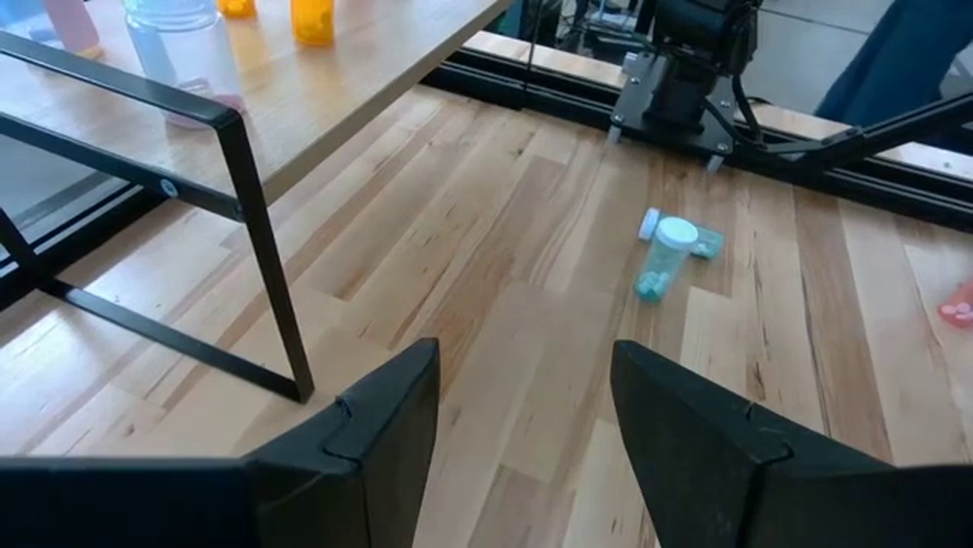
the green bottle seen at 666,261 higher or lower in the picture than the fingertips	higher
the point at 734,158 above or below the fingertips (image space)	above
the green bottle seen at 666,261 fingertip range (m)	0.261
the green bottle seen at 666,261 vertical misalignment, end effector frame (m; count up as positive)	-0.050
